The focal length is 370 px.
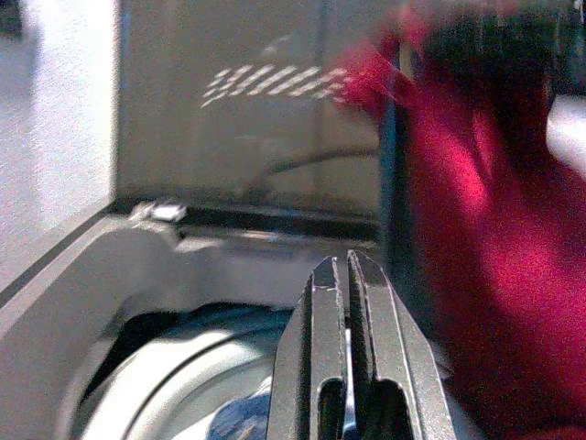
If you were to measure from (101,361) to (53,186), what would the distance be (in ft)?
1.050

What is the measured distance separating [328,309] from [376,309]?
0.034 ft

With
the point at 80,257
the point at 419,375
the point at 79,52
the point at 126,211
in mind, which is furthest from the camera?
the point at 79,52

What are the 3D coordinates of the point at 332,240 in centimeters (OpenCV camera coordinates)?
(4.0, 2.5, 39.3)

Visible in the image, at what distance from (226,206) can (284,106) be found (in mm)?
115

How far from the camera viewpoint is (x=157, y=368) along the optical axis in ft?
1.184

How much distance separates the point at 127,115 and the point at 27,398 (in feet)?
0.799

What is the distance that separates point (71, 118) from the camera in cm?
49.2

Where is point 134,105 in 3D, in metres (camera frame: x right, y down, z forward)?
(-0.151, -0.104, 0.352)

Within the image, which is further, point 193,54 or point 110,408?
point 193,54

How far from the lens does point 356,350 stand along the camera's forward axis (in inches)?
3.05

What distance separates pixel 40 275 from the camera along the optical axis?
245 millimetres

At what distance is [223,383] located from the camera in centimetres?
42.5

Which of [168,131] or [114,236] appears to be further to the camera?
[168,131]

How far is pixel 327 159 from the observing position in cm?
39.9

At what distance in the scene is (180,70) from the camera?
350 millimetres

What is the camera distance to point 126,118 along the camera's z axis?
0.353 meters

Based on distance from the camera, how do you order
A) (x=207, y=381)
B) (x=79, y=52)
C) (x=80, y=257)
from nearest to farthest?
(x=80, y=257), (x=207, y=381), (x=79, y=52)

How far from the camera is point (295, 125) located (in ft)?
1.255

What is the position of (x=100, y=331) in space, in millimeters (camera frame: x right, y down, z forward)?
(-156, 92, 299)

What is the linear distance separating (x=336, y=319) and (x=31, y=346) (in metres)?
0.221

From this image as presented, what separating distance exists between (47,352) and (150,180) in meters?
0.187

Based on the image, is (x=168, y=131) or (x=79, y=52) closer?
(x=168, y=131)
